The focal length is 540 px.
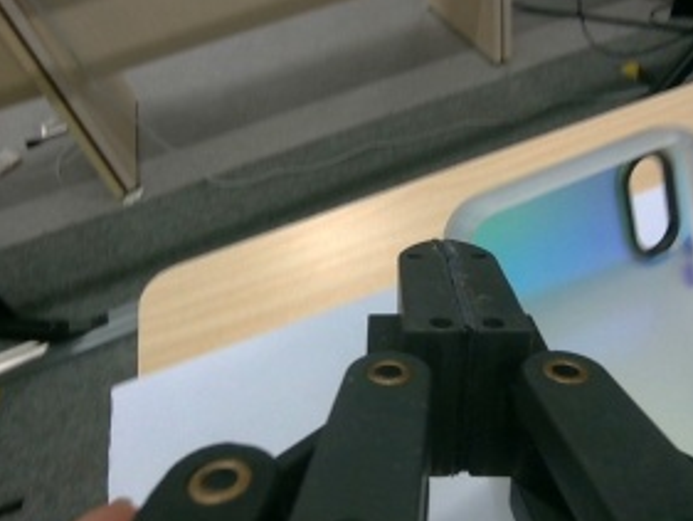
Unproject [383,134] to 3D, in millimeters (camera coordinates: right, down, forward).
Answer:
(109, -363, 1534)

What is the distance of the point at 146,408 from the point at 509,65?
1.640 metres

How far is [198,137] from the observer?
175.2 centimetres

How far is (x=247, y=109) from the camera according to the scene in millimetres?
1796

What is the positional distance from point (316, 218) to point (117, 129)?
1.460 meters

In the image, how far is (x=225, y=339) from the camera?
313mm

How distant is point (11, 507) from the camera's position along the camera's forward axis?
3.354ft

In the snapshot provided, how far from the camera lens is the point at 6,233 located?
5.313 ft

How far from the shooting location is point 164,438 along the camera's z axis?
0.255 metres

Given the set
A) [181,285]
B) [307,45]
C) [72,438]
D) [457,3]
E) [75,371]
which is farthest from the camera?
[307,45]

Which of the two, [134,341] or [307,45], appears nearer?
[134,341]

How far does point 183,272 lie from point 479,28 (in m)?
1.568

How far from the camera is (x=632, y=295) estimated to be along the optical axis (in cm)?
14.0

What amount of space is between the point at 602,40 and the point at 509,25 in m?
0.327

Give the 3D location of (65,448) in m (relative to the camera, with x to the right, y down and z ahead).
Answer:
(-0.532, 0.357, 1.079)

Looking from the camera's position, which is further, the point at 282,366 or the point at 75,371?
the point at 75,371

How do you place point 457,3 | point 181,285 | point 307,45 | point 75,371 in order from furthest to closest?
point 307,45
point 457,3
point 75,371
point 181,285

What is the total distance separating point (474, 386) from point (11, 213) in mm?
1897

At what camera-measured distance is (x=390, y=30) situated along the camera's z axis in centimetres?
196.6

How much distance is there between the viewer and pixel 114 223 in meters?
1.539

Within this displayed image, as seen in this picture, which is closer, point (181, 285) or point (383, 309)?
point (383, 309)

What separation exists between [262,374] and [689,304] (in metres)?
0.190

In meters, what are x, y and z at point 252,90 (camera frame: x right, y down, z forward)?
(-0.320, -0.591, 1.885)
